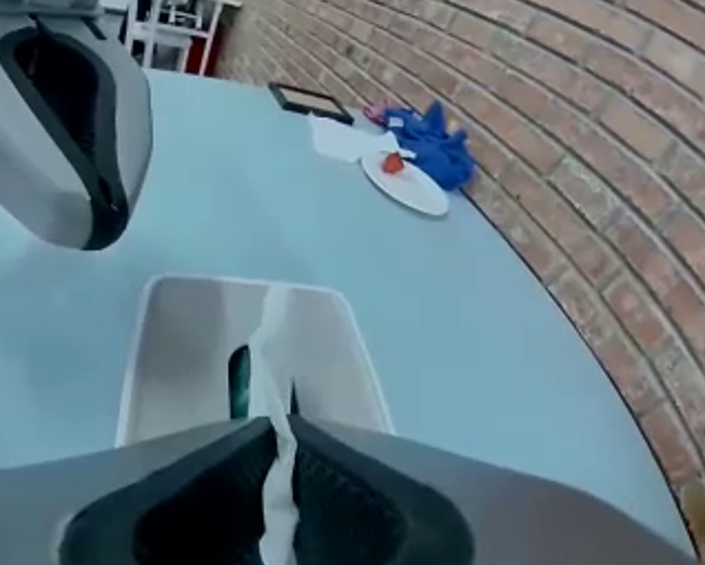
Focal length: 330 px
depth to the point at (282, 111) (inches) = 21.3
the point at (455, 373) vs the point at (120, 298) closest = point at (120, 298)
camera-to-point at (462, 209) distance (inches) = 22.7
